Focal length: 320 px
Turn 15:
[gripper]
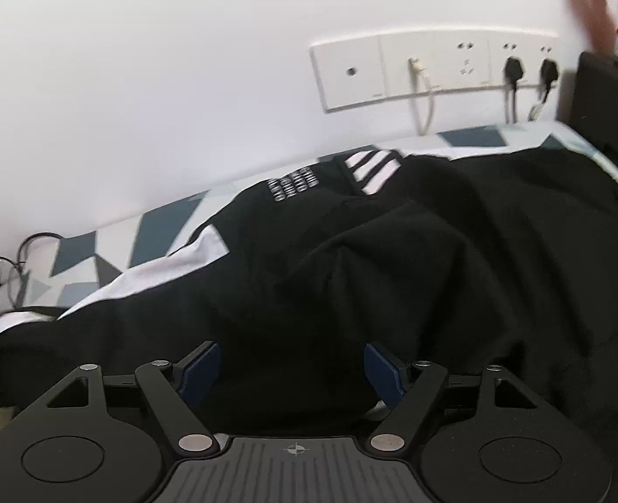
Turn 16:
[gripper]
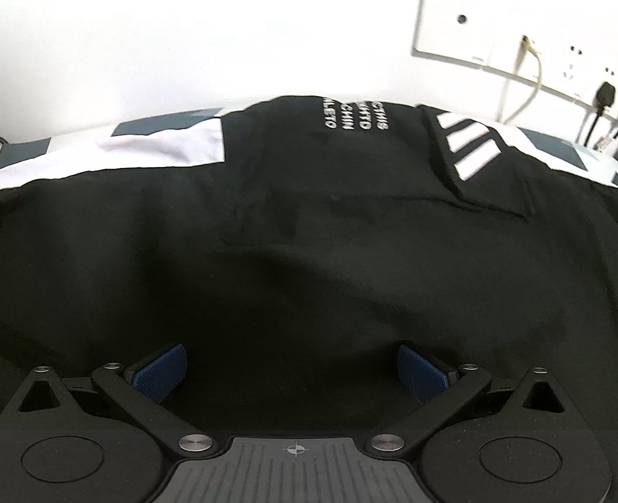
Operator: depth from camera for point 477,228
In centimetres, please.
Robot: about 18.9 centimeters
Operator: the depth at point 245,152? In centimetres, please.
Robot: about 21.0 centimeters
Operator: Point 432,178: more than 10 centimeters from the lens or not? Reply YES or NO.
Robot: YES
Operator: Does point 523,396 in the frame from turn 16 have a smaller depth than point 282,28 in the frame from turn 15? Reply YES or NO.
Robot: YES
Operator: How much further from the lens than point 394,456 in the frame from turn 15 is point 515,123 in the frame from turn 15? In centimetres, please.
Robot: about 39.1 centimeters
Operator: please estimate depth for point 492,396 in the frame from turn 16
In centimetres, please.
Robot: about 7.5 centimeters
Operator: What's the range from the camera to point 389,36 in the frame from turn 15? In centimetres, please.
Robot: about 35.1 centimeters
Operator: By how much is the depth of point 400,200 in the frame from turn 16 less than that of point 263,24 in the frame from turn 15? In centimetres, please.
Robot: 13.2 centimeters
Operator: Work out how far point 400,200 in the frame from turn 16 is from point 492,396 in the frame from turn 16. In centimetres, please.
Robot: about 14.0 centimeters
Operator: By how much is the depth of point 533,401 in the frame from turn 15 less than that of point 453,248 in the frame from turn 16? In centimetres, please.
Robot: 11.6 centimeters
